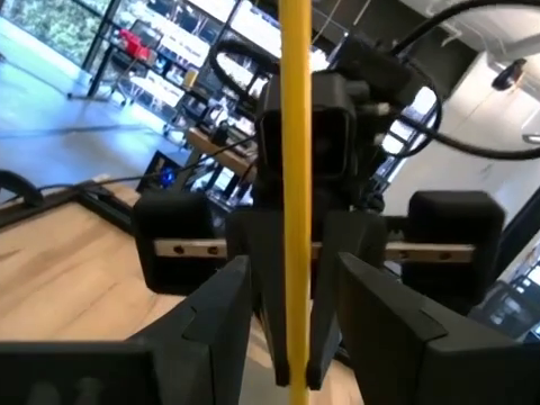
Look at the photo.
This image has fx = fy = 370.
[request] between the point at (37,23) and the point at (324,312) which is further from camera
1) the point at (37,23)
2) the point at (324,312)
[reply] 1
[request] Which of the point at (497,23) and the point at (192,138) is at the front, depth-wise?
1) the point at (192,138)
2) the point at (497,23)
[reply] 1
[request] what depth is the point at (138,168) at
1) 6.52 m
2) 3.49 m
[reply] 2
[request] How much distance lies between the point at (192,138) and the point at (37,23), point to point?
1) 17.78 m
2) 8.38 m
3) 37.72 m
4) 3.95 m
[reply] 4
